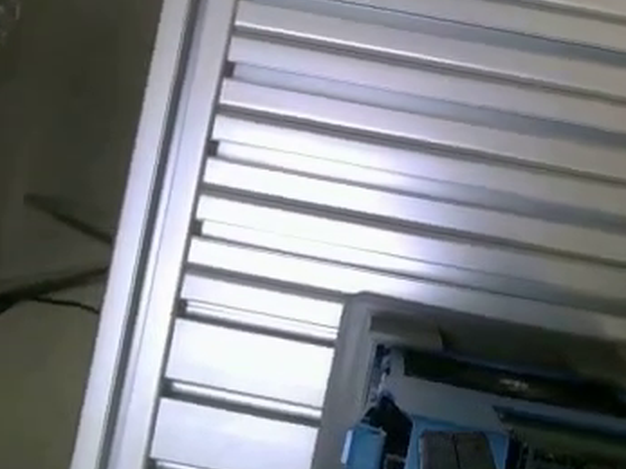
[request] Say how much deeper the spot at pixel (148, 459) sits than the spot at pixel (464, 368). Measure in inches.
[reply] 3.1 inches
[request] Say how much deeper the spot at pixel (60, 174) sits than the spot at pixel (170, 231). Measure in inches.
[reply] 35.5 inches
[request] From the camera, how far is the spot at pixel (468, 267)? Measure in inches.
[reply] 13.6 inches
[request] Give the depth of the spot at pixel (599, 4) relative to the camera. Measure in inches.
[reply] 13.1 inches
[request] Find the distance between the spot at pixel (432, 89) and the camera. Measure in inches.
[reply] 13.6 inches
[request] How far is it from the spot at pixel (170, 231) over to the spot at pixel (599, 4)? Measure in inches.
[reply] 9.6 inches
